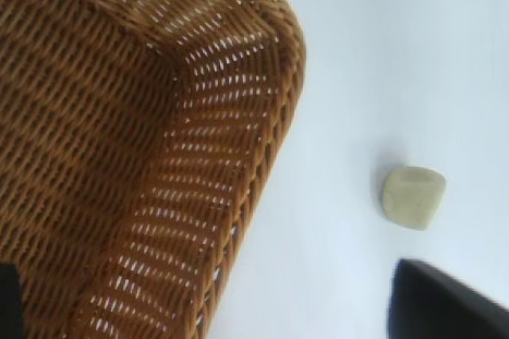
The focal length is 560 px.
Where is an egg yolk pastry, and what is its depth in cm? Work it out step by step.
Position in the image: (413, 197)
Edges: (398, 223), (423, 167)
Span in pixels = sqrt((423 - 398)^2 + (223 - 167)^2) = 61 px
True span ≈ 5.7 cm
Distance = focal length * true span / span in pixels = 560 * 5.7 / 61 = 52.3 cm
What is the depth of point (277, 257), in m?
0.44
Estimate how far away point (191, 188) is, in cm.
32.6
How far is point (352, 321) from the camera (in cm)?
50.0
